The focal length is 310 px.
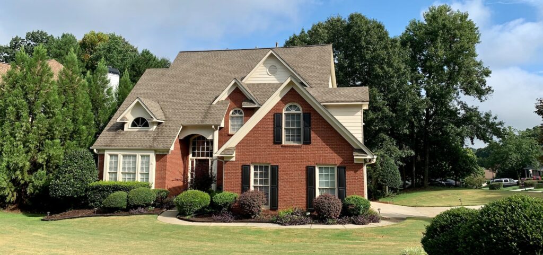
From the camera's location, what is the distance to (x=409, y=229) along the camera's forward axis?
1254 cm

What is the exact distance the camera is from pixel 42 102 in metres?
19.3

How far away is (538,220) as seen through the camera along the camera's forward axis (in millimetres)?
4949

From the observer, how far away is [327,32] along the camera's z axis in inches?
1517

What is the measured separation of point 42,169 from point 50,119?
10.1 feet

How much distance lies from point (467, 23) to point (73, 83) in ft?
128

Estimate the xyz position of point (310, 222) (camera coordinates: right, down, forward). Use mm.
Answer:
(1707, 4181, 13766)

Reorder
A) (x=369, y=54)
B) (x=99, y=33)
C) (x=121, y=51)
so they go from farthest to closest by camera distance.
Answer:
(x=99, y=33) → (x=121, y=51) → (x=369, y=54)

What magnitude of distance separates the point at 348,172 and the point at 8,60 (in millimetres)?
59806

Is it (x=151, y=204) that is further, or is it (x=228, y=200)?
(x=151, y=204)

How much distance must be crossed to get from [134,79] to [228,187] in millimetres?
26305

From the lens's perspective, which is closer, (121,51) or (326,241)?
(326,241)

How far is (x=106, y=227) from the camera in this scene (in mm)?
13742

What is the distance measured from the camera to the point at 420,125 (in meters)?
36.6

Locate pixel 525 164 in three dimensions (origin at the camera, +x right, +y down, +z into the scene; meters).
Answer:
(44.73, 6.54, 55.41)

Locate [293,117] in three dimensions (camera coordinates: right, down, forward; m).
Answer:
(1.08, -0.47, 15.48)

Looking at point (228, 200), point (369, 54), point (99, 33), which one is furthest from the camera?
point (99, 33)

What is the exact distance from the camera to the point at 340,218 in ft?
45.7

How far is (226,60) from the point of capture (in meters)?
26.2

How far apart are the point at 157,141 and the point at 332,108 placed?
35.3 feet

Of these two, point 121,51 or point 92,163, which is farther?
point 121,51

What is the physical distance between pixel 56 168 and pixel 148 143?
620cm

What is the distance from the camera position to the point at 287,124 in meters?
15.5
